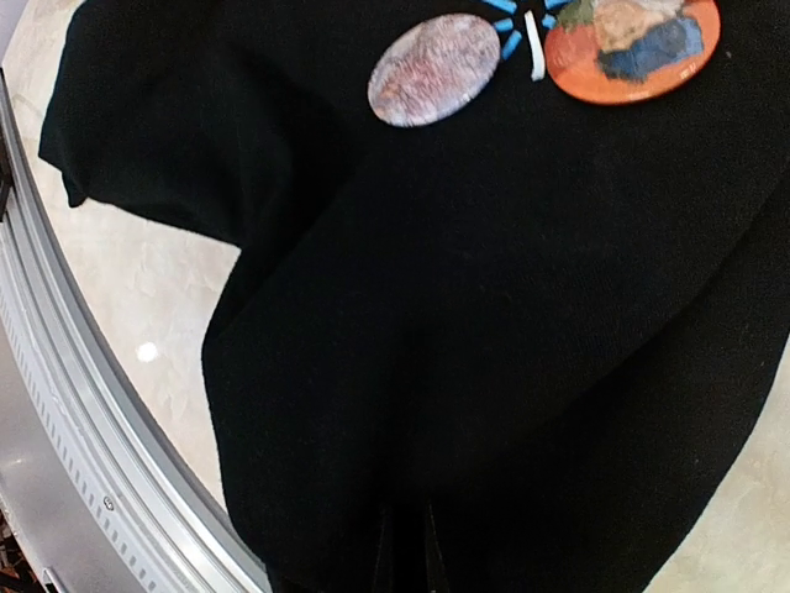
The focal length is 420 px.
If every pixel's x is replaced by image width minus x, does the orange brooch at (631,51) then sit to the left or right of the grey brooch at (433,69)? left
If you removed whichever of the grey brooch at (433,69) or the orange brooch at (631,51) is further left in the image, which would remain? the orange brooch
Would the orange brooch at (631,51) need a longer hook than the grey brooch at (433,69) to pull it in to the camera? no
